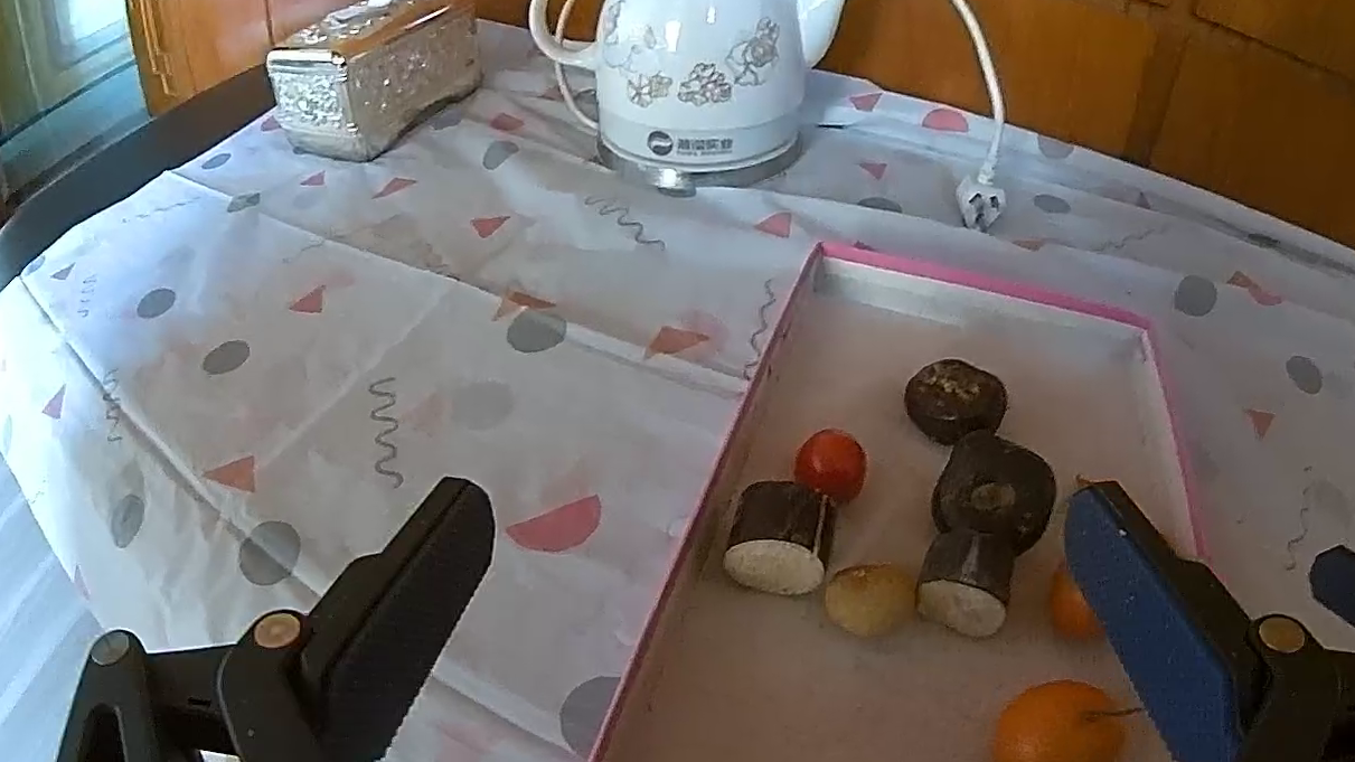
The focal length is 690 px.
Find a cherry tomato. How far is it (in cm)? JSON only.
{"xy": [828, 464], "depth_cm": 24.1}
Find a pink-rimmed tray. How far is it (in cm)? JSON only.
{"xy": [661, 619], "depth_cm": 18.7}
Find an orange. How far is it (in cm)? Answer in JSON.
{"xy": [1059, 737], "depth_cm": 15.2}
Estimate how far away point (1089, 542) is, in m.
0.097
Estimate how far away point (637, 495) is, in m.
0.253
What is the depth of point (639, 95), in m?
0.424
